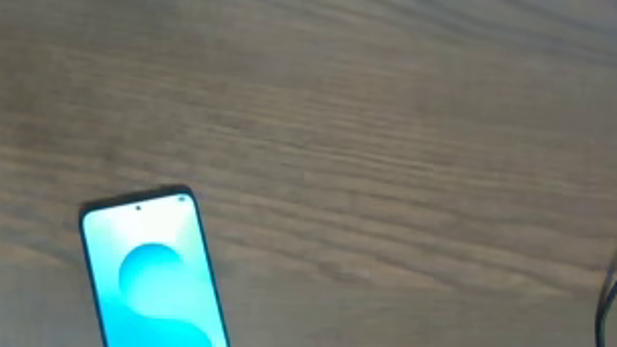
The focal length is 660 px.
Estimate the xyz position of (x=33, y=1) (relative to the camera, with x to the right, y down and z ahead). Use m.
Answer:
(-0.178, -0.113, 0.402)

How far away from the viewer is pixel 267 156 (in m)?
0.449

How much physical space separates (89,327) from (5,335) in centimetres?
4.9

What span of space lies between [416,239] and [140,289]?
0.666 ft

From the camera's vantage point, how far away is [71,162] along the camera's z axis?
15.38 inches

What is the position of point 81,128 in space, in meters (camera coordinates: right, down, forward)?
(-0.144, -0.029, 0.398)

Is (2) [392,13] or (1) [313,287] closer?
(1) [313,287]

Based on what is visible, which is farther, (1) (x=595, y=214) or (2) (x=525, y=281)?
(1) (x=595, y=214)

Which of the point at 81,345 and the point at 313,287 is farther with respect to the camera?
the point at 313,287

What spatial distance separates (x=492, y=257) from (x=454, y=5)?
7.81 inches

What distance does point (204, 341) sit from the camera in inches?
15.48

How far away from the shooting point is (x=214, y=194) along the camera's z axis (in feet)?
1.401

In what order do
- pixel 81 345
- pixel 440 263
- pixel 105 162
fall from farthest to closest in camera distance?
pixel 440 263
pixel 105 162
pixel 81 345

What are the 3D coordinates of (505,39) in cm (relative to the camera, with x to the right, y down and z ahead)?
(15.2, -10.7, 56.2)

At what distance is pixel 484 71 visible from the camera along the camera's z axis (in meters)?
0.546

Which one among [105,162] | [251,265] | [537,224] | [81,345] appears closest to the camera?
[81,345]

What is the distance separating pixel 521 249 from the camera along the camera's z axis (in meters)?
0.522

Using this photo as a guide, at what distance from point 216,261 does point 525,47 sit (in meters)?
0.316

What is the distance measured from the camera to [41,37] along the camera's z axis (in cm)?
39.9

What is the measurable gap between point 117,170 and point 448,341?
25.7cm

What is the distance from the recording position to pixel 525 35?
1.879 ft

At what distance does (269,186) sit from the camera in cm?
44.5

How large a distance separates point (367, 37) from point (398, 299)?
7.57 inches
